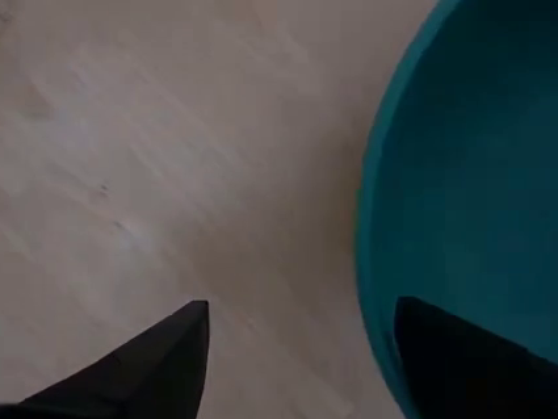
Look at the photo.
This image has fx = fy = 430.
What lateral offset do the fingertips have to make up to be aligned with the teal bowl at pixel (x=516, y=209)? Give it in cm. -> 8.0 cm to the right
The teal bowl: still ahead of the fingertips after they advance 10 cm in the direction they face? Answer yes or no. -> no
